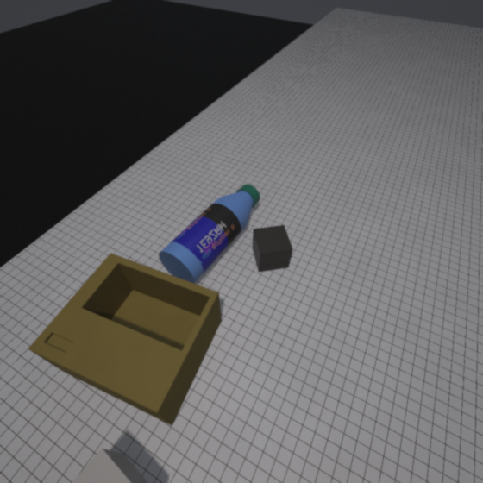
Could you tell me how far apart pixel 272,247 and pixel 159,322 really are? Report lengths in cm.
About 13.9 cm.
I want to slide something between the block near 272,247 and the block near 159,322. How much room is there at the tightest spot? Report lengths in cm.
About 7.2 cm.
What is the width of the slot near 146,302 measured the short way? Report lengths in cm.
About 5.0 cm.
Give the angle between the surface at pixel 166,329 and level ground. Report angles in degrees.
About 0°.
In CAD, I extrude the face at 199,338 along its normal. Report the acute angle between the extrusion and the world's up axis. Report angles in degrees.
About 89°.
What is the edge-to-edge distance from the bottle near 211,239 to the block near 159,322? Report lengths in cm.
About 2.0 cm.
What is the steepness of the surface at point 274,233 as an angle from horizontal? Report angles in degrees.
About 0°.
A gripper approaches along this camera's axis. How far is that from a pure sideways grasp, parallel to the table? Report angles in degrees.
About 50°.
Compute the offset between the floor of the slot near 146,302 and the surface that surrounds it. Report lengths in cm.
About 5.0 cm.
